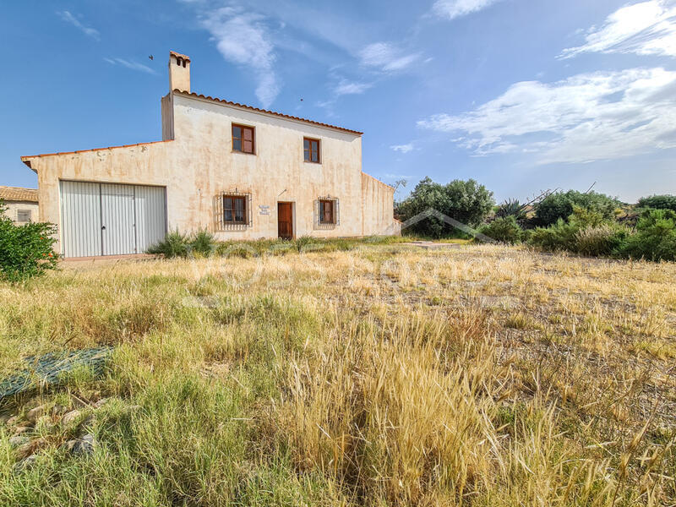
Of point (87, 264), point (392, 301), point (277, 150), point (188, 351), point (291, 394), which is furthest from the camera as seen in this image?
point (277, 150)

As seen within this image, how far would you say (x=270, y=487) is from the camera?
3.93 feet

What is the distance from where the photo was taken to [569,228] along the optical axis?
10.4 meters

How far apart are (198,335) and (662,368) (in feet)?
11.9

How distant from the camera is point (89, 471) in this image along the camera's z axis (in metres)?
1.30

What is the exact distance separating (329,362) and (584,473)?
1293 mm

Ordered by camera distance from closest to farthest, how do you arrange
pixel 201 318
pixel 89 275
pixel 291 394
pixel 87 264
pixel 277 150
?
pixel 291 394 → pixel 201 318 → pixel 89 275 → pixel 87 264 → pixel 277 150

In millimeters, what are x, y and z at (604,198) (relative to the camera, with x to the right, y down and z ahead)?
(15996, -3321, 18344)

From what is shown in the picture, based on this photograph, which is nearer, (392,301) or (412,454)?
(412,454)

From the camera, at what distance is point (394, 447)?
50.9 inches

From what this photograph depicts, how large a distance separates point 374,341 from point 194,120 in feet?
40.3

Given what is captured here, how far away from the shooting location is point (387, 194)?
699 inches

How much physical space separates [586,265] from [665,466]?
23.8ft

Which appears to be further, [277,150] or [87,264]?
[277,150]

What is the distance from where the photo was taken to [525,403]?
179 cm

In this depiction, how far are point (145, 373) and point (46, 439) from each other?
518 millimetres

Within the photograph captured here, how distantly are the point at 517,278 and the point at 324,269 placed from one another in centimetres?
376

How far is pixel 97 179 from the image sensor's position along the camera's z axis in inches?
376

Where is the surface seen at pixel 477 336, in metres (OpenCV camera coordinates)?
(1.18, 0.70, 2.57)

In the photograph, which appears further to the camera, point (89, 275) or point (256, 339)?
point (89, 275)

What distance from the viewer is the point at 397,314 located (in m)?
3.48

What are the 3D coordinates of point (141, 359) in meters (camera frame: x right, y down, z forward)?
(-1.43, 0.77, 2.22)

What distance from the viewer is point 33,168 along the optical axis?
847 cm
